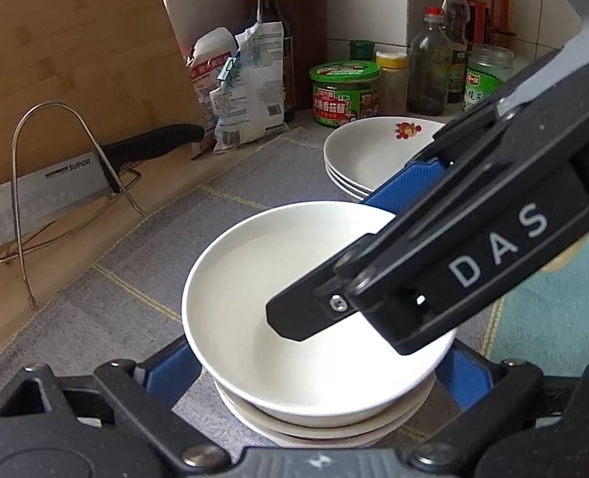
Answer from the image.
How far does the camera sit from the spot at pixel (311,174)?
Approximately 430 mm.
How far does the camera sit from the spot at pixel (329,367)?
Approximately 167 mm.
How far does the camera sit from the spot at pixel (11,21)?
Approximately 247 mm.
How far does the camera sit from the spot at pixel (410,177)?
Approximately 176 mm.
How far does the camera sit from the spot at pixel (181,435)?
Approximately 65 mm.
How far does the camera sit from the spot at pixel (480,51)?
Approximately 487 mm.
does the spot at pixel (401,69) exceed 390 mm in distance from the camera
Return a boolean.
True
